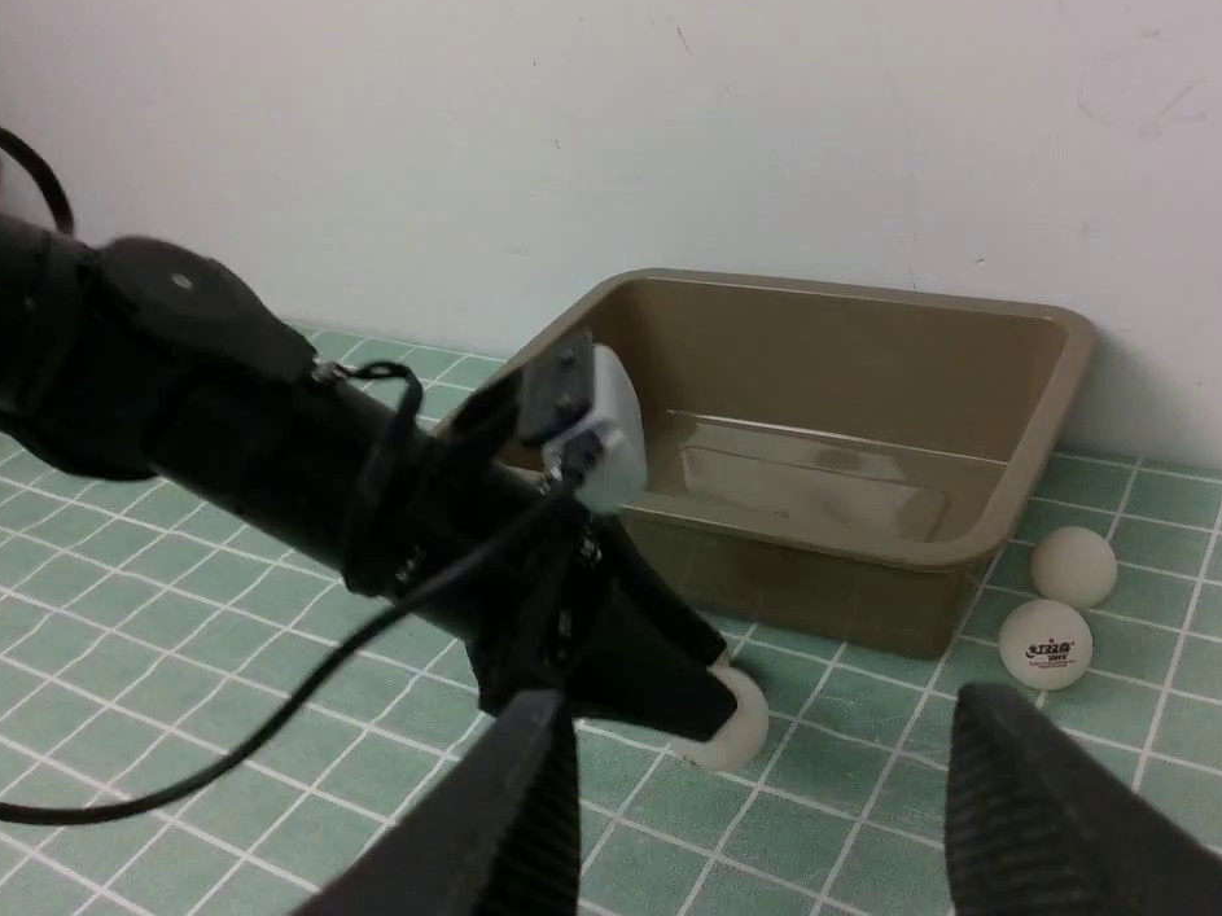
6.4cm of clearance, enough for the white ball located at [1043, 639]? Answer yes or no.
yes
